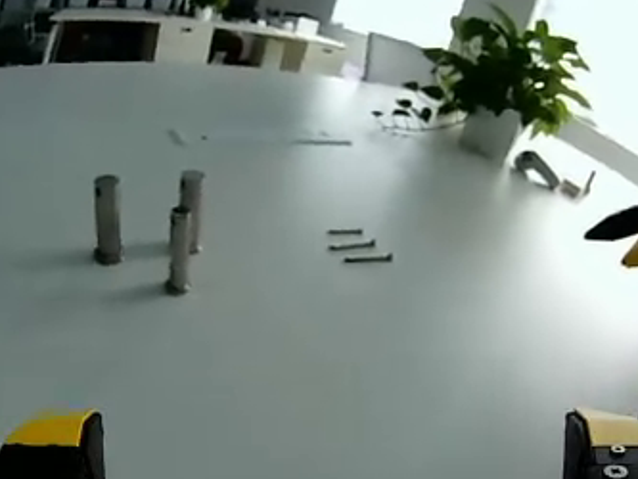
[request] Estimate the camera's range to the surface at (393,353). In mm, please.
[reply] approx. 277 mm
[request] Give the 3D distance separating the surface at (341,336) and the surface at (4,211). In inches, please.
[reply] approx. 12.7 in
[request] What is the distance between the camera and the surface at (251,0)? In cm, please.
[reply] approx. 339.7 cm
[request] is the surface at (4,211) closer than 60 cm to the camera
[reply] yes
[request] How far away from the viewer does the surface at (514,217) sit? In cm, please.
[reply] approx. 58.4 cm
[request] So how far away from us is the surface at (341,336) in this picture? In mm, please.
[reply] approx. 282 mm
